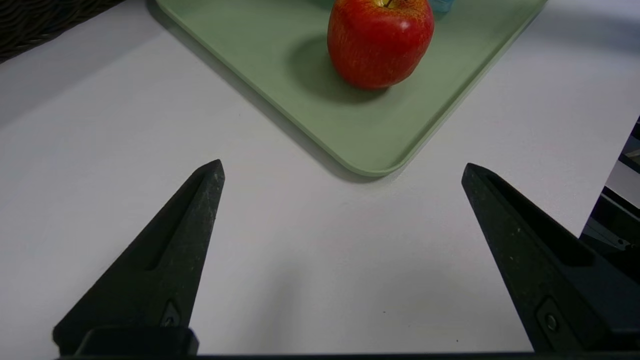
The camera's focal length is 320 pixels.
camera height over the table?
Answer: 8.6 inches
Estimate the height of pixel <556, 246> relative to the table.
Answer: 5.7 inches
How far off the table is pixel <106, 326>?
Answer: 5.7 inches
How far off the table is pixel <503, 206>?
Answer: 5.3 inches
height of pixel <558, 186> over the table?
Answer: 0.0 inches
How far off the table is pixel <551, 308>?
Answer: 5.6 inches
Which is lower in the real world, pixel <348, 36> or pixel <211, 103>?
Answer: pixel <211, 103>
